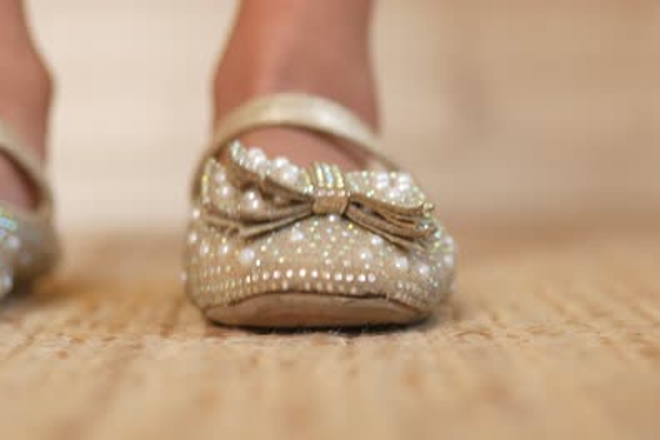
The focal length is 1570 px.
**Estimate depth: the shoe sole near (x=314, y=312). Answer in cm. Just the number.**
39.0

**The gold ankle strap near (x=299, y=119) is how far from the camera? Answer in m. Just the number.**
0.437

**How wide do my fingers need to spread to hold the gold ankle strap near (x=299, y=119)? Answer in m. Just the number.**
0.009

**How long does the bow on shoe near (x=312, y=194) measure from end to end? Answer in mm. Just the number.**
58

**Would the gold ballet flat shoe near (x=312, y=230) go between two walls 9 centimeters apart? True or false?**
True

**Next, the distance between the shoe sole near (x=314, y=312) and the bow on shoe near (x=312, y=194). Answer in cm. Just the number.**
3.0

